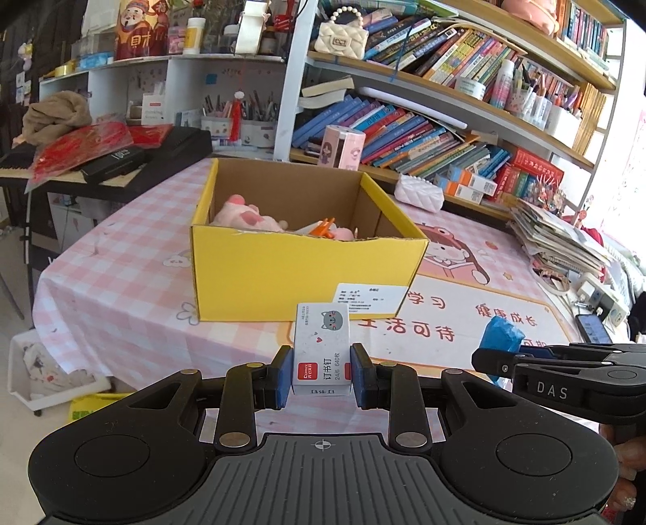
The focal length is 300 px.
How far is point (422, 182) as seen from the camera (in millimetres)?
731

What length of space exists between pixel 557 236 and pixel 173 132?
1067 mm

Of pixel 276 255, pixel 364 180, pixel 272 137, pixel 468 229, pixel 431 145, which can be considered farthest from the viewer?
pixel 272 137

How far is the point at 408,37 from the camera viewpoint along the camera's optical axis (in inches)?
22.85

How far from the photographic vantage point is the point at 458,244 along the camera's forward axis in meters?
0.615

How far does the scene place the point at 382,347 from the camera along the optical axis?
335 millimetres

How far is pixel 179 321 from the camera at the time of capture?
0.993ft

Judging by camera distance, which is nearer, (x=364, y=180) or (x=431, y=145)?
(x=364, y=180)

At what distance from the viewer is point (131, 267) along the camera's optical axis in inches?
13.83

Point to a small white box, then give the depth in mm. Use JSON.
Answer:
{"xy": [322, 347], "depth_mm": 148}

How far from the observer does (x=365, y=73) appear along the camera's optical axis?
0.681 metres

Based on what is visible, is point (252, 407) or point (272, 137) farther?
point (272, 137)

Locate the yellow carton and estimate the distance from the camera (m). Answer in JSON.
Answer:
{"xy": [307, 275], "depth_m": 0.300}

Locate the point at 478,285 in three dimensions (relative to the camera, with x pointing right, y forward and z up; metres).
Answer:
(0.277, 0.494, -0.012)

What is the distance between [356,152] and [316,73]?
402 millimetres

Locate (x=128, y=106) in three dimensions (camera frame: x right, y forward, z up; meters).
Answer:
(-0.797, 0.880, 0.698)

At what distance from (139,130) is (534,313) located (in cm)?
108.9

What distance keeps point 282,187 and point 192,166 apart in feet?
1.302

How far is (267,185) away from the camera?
1.458 feet
